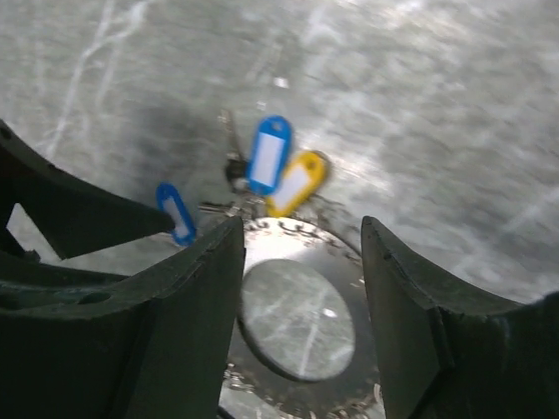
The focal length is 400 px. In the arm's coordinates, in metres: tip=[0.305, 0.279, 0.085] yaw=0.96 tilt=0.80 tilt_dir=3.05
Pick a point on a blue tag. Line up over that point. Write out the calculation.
Blue tag: pixel (272, 138)
Spot straight below the gripper: (370, 186)
Offset right in the picture: about -0.059 m
Offset up in the picture: about 0.025 m
Picture right, in the arm's axes = (cos(yaw), sin(yaw)) = (cos(0.96), sin(0.96)) = (0.574, 0.819)
Picture up, in the arm's axes = (-sin(yaw), cos(yaw)) = (-0.819, 0.574)
Move = offset right * picture right + offset up * picture up = -0.059 * (0.574, 0.819) + 0.025 * (-0.819, 0.574) = (-0.054, -0.034) m
Target = tip + move = (0.305, 0.279) + (-0.054, -0.034) = (0.251, 0.245) m
Distance to move = sqrt((-0.054)^2 + (-0.034)^2) = 0.064 m
Lined up to begin with (within 0.02 m)? 0.064 >= 0.02, so no
